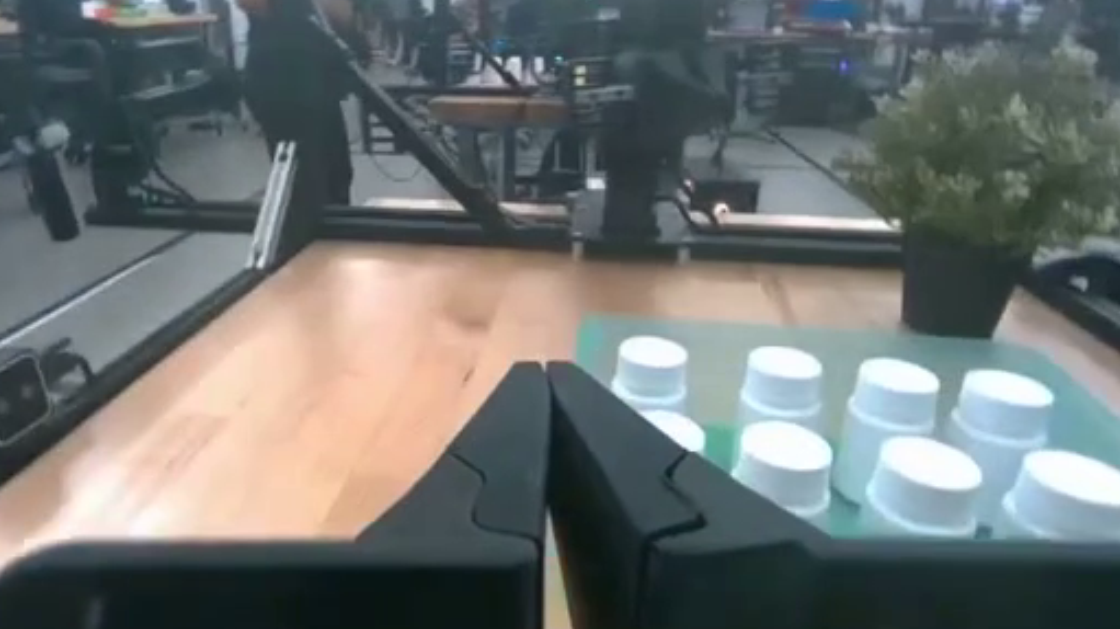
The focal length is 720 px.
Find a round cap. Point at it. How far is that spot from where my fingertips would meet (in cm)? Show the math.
Where the fingertips would meet: at (548, 408), depth ≈ 10.9 cm
Round cap: at (652, 360), depth ≈ 37.2 cm
Forward = object depth - fingertip depth = 37.2 - 10.9 = 26.3 cm
Right of the fingertips ≈ 7.9 cm
Down from the fingertips ≈ 2.0 cm
Straight-line distance = sqrt(forward^2 + right^2 + down^2) = sqrt(26.3^2 + 7.9^2 + 2.0^2) = 27.5 cm
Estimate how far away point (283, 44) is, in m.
0.73
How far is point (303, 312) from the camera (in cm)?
60.8
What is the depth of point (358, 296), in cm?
64.0
